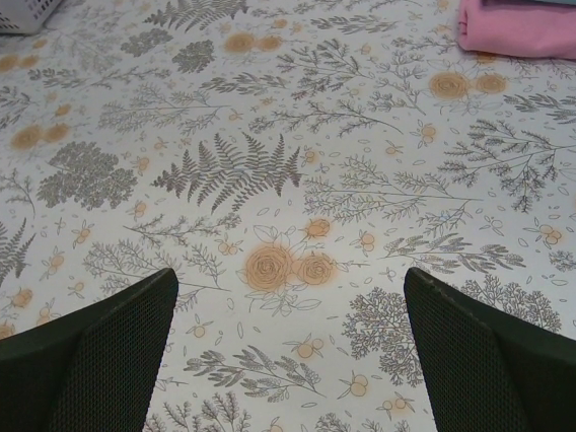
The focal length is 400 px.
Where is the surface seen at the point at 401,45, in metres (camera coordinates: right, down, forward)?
(0.129, -0.194, 0.454)

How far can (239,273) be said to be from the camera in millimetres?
346

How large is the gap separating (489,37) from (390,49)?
10.2cm

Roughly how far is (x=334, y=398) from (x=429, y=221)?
16.3 cm

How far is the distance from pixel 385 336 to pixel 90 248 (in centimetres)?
28.8

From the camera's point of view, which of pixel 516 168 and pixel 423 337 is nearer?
pixel 423 337

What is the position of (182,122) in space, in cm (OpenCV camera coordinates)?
(-12.0, -10.6, 45.5)

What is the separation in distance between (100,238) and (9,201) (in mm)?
140

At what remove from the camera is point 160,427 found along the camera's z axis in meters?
0.294

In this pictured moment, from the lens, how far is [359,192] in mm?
365

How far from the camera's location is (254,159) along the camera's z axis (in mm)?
408

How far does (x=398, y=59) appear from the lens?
0.443 metres

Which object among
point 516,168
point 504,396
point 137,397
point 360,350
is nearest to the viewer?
point 504,396

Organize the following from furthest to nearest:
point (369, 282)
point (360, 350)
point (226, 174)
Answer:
1. point (226, 174)
2. point (369, 282)
3. point (360, 350)

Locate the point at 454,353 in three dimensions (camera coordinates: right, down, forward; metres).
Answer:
(0.043, 0.036, 0.101)

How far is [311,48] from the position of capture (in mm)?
480

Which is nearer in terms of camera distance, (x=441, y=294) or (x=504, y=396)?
(x=504, y=396)

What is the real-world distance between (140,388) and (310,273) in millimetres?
230

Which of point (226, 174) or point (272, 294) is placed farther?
point (226, 174)

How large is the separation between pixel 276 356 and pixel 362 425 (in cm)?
7.9

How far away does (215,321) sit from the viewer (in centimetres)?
32.8

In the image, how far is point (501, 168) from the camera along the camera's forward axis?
350 millimetres

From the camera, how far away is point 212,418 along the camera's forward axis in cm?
29.0
